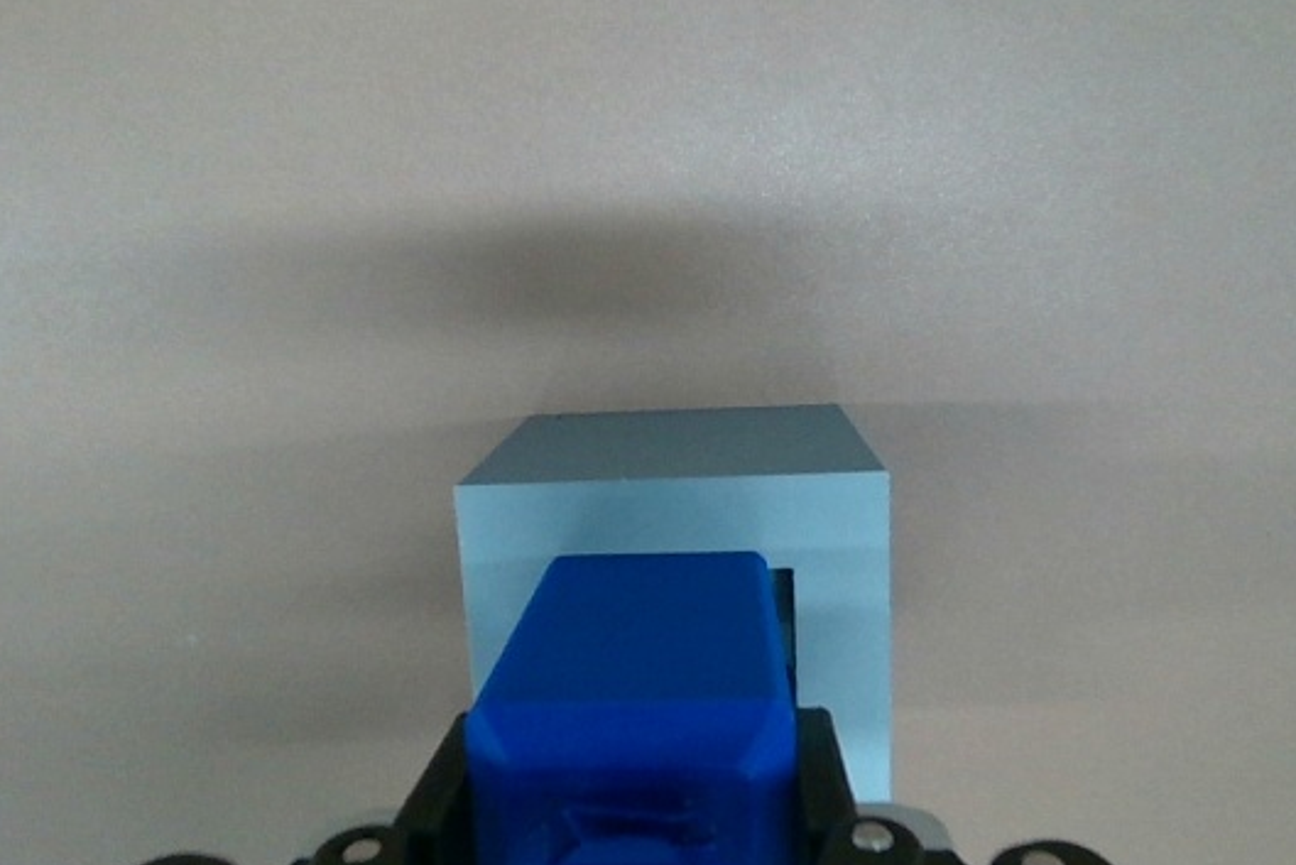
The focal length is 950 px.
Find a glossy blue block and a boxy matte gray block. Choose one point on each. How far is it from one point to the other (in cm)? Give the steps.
Glossy blue block: at (630, 731), depth ≈ 12.9 cm
Boxy matte gray block: at (782, 481), depth ≈ 19.4 cm
Offset across the image ≈ 3.9 cm
Depth offset = 19.4 − 12.9 = 6.5 cm
Straight-line distance = √(offset across the image² + depth offset²) = √(3.9² + 6.5²) = 7.6 cm
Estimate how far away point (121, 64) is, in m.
0.26
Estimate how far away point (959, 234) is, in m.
0.26
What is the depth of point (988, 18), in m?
0.25
